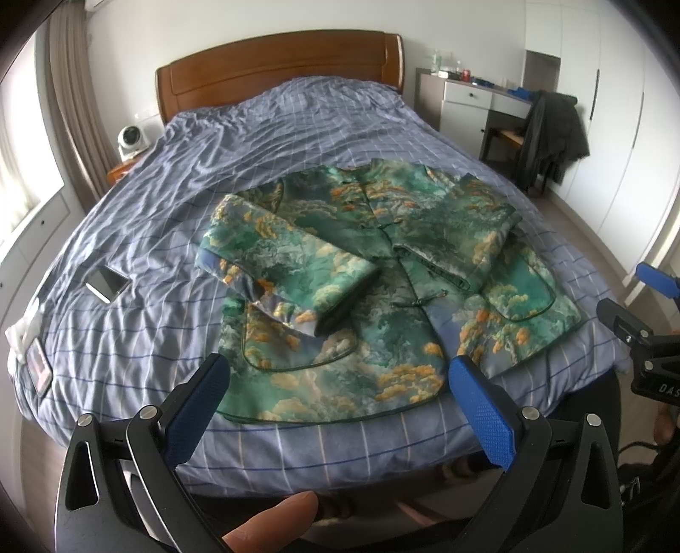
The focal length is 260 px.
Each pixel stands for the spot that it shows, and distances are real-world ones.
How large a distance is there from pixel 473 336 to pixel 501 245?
178mm

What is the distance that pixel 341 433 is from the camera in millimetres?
270

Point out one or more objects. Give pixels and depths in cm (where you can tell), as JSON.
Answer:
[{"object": "bed", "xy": [213, 179]}, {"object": "headboard", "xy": [276, 60], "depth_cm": 129.6}, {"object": "phone", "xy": [106, 285]}]

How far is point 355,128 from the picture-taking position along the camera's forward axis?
1.009m

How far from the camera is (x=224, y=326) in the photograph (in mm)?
327

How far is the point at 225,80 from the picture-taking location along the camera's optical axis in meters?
1.317

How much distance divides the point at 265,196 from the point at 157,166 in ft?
2.597

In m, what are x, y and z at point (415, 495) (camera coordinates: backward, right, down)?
(-0.556, 0.221, 0.618)

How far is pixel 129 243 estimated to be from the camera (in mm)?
490

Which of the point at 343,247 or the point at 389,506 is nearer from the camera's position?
the point at 343,247

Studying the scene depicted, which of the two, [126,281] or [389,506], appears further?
[389,506]

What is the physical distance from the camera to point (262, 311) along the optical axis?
13.43 inches

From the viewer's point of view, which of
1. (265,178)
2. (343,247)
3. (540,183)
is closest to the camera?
(343,247)

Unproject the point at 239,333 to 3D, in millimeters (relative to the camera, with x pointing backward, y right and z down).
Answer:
(-318, -127, 65)

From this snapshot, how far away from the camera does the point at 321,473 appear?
0.819 feet

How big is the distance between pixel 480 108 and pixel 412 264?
1.838 metres

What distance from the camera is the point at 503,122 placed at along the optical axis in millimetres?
1578

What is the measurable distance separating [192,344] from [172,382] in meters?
0.066
